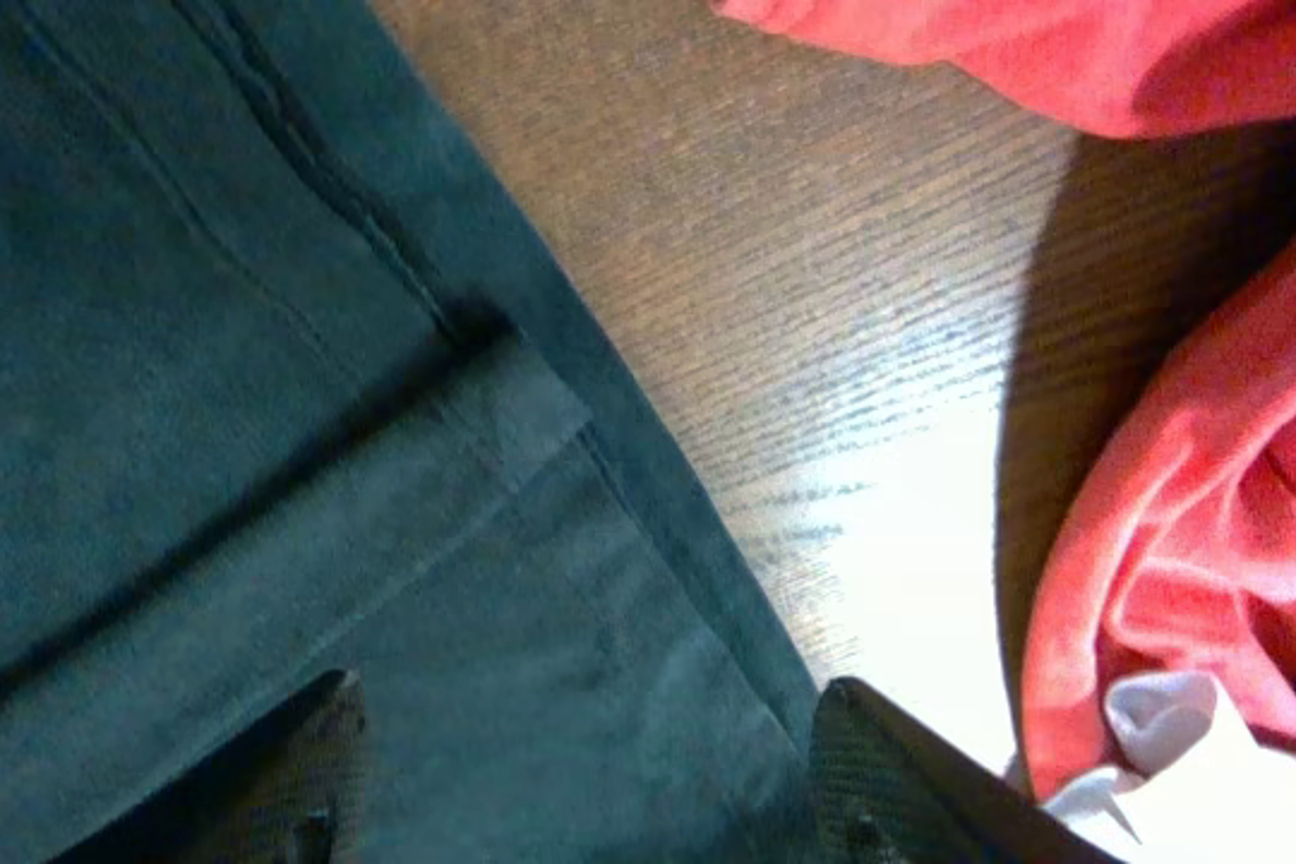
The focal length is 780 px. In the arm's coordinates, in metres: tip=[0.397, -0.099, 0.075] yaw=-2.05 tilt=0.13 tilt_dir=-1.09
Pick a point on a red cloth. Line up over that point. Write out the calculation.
Red cloth: pixel (1206, 562)
Where the gripper would land: (561, 465)
Gap right in the picture ≈ 0.150 m
Gap up in the picture ≈ -0.022 m
Picture right, in the arm's axes = (cos(yaw), sin(yaw)) = (cos(-2.05), sin(-2.05)) = (-0.461, -0.887)
Picture up, in the arm's axes = (-sin(yaw), cos(yaw)) = (0.887, -0.461)
Move = gap right * picture right + gap up * picture up = 0.150 * (-0.461, -0.887) + (-0.022) * (0.887, -0.461) = (-0.089, -0.123) m
Goal = tip + move = (0.397, -0.099) + (-0.089, -0.123) = (0.308, -0.222) m
Distance to move = sqrt((-0.089)^2 + (-0.123)^2) = 0.152 m
Lined up before moving (within 0.02 m)? 0.152 >= 0.02, so no
